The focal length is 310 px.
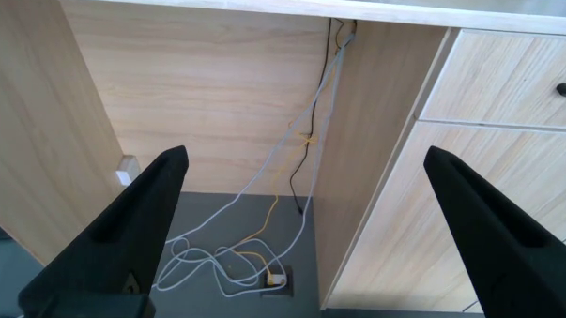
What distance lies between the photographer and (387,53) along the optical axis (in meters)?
0.160

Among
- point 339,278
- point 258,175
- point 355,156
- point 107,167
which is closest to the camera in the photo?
point 355,156

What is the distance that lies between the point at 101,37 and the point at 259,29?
0.408ft

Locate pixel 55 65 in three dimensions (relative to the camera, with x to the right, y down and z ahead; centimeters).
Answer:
(-16.5, -6.8, 22.5)

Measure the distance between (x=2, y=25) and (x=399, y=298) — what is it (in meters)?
0.336

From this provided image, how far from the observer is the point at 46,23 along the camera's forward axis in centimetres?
21.4

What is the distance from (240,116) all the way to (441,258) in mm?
205

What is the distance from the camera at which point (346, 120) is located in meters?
0.233

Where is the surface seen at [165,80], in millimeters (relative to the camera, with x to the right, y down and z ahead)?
(-102, -68, 271)

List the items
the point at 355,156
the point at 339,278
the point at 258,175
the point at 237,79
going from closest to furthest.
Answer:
the point at 355,156
the point at 339,278
the point at 237,79
the point at 258,175

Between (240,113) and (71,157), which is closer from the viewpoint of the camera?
(71,157)

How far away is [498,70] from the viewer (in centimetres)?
10.9

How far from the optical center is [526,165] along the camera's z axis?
142mm

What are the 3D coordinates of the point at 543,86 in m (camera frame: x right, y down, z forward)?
(0.097, -0.027, 0.113)

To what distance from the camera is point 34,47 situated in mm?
204

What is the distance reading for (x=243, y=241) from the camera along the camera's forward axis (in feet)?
1.111

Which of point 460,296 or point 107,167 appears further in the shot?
point 107,167

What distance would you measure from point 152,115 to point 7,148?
0.125m

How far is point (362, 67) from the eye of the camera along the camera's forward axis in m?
0.200

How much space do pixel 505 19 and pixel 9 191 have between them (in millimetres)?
263

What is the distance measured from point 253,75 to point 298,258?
0.195 m

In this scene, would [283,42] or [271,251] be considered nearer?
[283,42]

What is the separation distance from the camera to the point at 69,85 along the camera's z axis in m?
0.241
